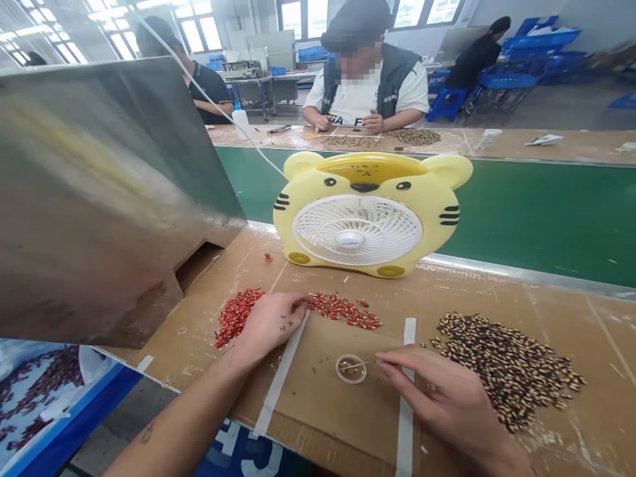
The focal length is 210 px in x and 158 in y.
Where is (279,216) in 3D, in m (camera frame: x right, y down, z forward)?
(-0.062, -0.047, 0.322)

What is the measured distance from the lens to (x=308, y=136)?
1.023 meters

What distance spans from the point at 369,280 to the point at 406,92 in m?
1.164

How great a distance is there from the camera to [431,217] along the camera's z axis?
0.937 feet

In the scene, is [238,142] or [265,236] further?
[238,142]

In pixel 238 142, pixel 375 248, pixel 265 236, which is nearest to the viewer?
pixel 375 248

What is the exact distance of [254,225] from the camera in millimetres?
543

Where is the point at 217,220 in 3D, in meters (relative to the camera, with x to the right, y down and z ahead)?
(-0.212, -0.051, 0.410)

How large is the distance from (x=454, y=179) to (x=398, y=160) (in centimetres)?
6.8

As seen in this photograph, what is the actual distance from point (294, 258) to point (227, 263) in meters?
0.161

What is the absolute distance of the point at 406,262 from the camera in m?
0.371

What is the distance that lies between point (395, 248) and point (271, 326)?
231 mm

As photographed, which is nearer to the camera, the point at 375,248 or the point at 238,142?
the point at 375,248

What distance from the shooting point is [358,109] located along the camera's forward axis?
41.47 inches

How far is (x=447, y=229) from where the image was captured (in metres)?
0.300

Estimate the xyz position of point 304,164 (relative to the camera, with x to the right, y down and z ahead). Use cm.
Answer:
(-1.7, -12.0, 25.1)

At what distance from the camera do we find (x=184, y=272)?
42.8 cm

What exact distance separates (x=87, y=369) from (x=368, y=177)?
0.806m

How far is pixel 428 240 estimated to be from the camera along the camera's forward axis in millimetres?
318

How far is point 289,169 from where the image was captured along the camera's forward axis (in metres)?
0.262

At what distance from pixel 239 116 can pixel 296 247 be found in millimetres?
988

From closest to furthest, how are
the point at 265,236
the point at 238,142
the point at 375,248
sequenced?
1. the point at 375,248
2. the point at 265,236
3. the point at 238,142
